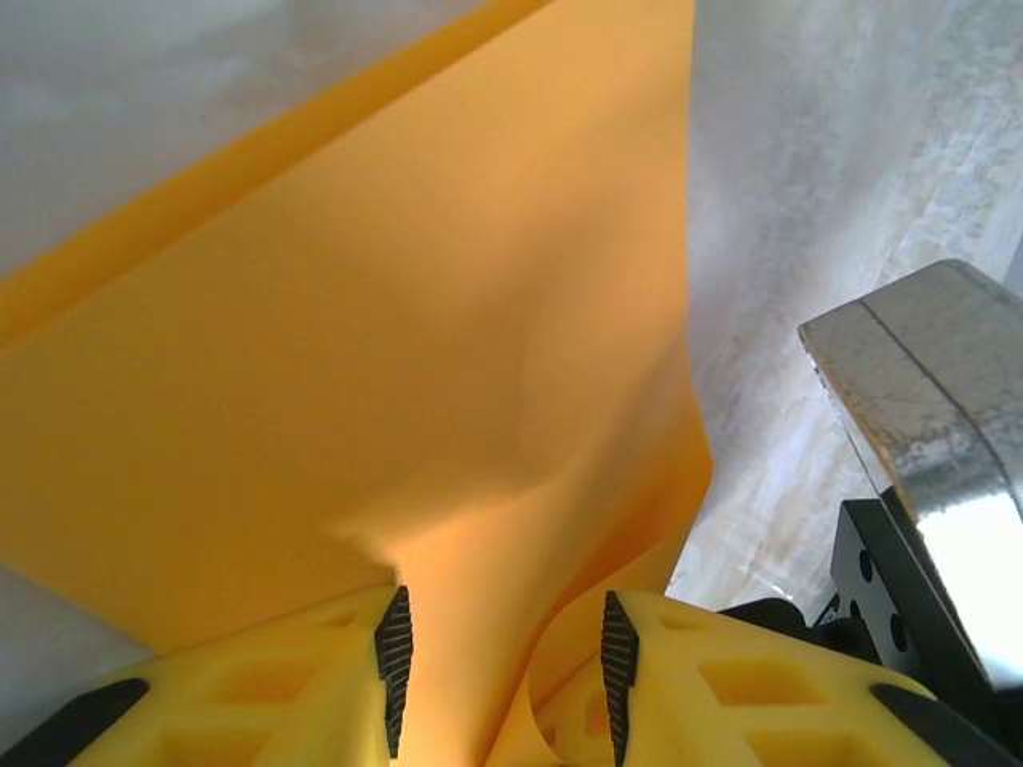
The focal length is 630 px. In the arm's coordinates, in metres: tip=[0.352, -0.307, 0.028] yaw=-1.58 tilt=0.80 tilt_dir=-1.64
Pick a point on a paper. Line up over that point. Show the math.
Paper: at (402, 320)
Going straight down, the gripper lands at: (454, 578)
Gap right in the image ≈ -0.006 m
Gap up in the image ≈ 0.046 m
Image right, in the arm's axes = (cos(yaw), sin(yaw)) = (cos(-1.58), sin(-1.58)) = (-0.009, -1.000)
Image up, in the arm's axes = (-sin(yaw), cos(yaw)) = (1.000, -0.009)
Move = gap right × image right + gap up × image up = -0.006 × (-0.009, -1.000) + 0.046 × (1.000, -0.009) = (0.046, 0.006) m
Target = tip + move = (0.352, -0.307) + (0.046, 0.006) = (0.398, -0.301) m
Distance to move = √(0.046² + 0.006²) = 0.046 m
Lined up before the move (within 0.02 m)? 0.046 ≥ 0.02, so no
